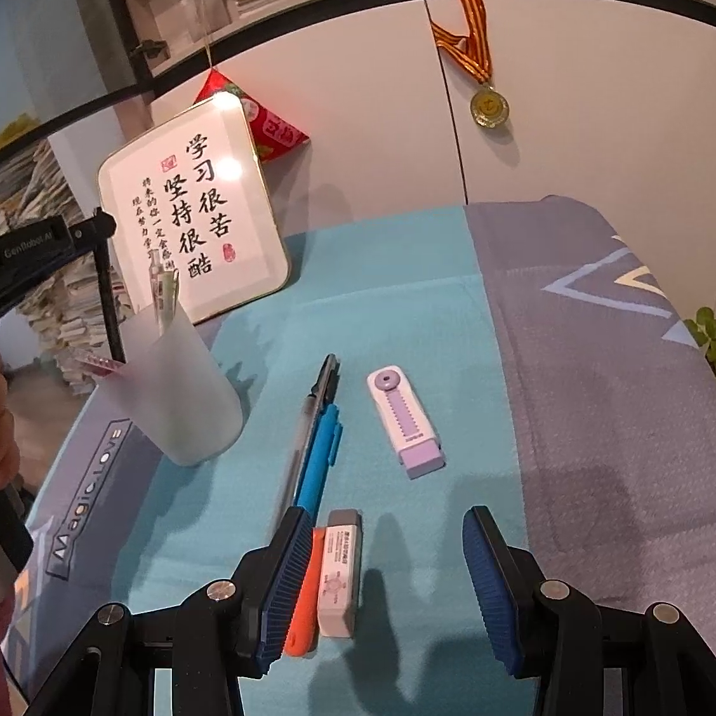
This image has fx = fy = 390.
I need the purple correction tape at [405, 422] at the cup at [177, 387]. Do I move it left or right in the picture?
Left
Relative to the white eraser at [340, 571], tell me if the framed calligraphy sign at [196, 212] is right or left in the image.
Left
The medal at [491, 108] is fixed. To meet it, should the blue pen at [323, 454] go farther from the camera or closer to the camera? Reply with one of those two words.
Farther
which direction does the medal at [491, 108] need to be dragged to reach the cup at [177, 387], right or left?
Left
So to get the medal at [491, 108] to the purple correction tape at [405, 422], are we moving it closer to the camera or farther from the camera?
Closer
